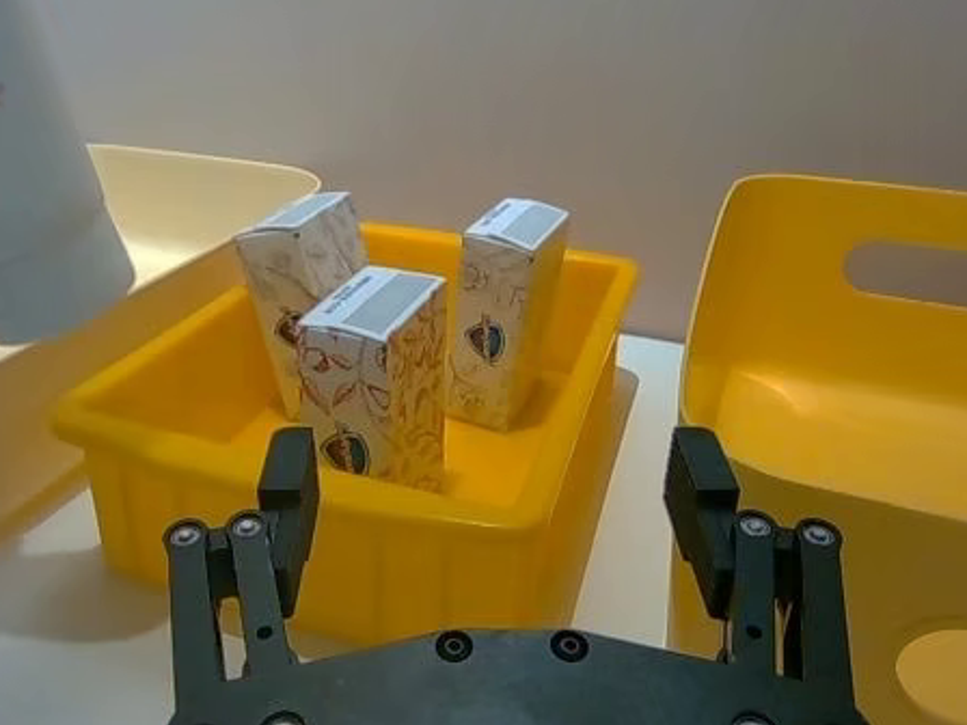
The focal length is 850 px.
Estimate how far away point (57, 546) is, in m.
0.336
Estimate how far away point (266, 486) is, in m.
0.153
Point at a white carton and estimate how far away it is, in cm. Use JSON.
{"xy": [512, 247], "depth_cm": 37.7}
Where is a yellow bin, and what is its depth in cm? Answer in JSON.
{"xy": [959, 434], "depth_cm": 43.0}
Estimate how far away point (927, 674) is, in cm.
29.3
